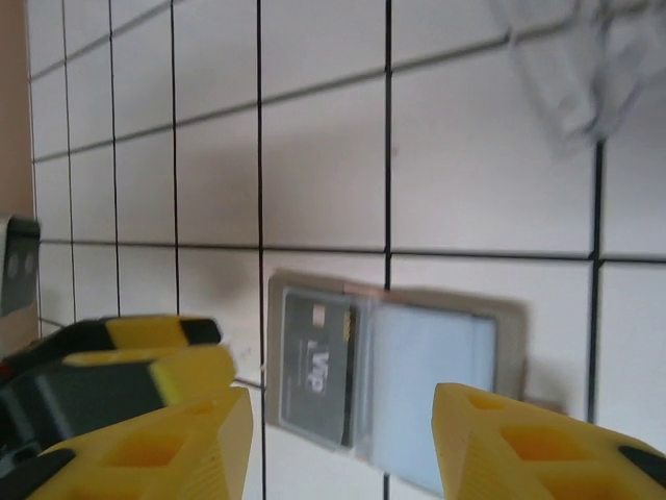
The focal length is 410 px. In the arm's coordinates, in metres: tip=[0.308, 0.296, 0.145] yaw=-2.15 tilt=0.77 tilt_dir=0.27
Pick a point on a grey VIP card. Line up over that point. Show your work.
Grey VIP card: pixel (319, 320)
Spot straight below the gripper: (493, 328)
Gap right in the picture ≈ -0.102 m
Gap up in the picture ≈ -0.002 m
Picture right, in the arm's axes = (cos(yaw), sin(yaw)) = (cos(-2.15), sin(-2.15)) = (-0.547, -0.837)
Picture up, in the arm's axes = (-sin(yaw), cos(yaw)) = (0.837, -0.547)
Move = gap right × picture right + gap up × picture up = -0.102 × (-0.547, -0.837) + (-0.002) × (0.837, -0.547) = (0.054, 0.086) m
Target = tip + move = (0.308, 0.296) + (0.054, 0.086) = (0.362, 0.382) m
Distance to move = √(0.054² + 0.086²) = 0.102 m
Lined up already (within 0.02 m)? 0.102 ≥ 0.02, so no
